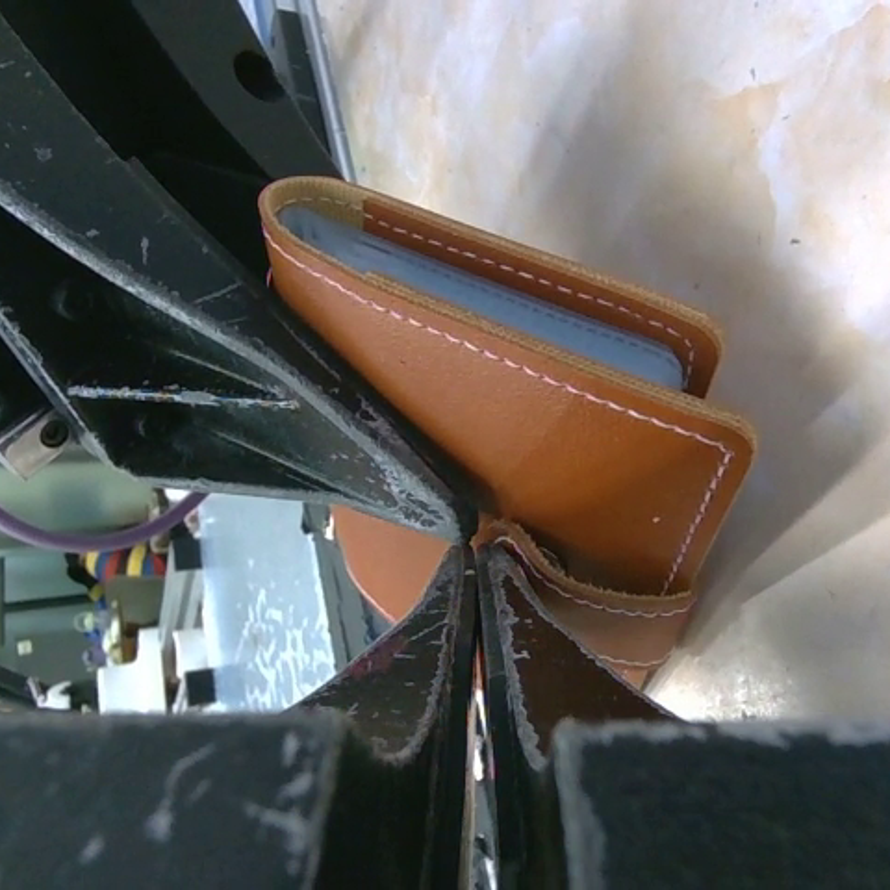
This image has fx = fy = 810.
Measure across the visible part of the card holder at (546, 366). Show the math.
True size: about 3.7 cm
Opposite edges: (438, 444), (626, 284)
Size in the image = sqrt((626 - 438)^2 + (444 - 284)^2) = 247 px
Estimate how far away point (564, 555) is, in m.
0.128
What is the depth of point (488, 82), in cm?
19.3
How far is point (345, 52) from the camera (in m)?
0.290
